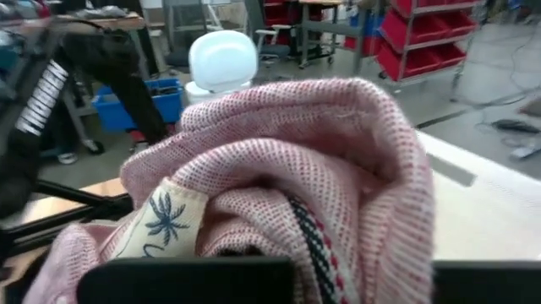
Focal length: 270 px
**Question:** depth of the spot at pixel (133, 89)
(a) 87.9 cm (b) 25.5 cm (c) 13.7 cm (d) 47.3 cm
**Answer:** (d)

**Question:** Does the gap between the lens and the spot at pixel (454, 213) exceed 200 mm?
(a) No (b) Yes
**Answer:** (b)

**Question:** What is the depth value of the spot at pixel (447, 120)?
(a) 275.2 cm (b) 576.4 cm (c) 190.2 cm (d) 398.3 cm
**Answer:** (a)

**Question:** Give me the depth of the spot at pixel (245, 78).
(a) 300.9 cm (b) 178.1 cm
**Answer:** (b)

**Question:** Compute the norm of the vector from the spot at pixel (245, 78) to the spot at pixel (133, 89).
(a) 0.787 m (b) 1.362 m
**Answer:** (b)

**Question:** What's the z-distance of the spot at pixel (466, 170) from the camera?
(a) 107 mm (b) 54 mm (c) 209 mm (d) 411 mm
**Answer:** (d)

